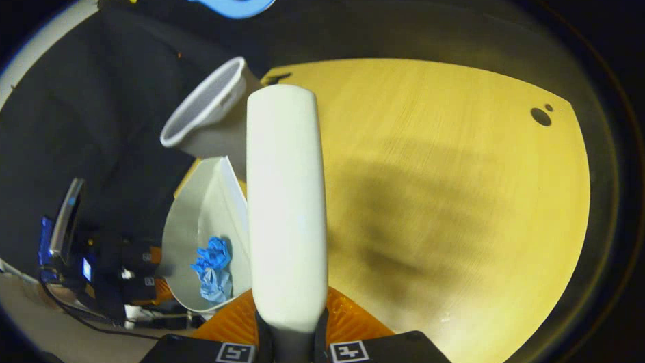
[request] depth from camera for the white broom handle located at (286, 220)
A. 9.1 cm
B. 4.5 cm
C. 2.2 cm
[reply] A.
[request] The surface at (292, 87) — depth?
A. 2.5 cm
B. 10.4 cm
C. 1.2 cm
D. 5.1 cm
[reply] B.
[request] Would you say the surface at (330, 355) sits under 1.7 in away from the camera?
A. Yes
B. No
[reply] B.
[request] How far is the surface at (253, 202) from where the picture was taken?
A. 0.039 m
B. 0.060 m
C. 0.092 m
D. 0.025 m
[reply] C.
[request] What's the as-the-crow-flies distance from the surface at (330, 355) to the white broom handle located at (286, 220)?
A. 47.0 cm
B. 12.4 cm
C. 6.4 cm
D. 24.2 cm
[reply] C.
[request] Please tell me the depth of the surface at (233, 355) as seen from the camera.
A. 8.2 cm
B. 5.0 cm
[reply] B.
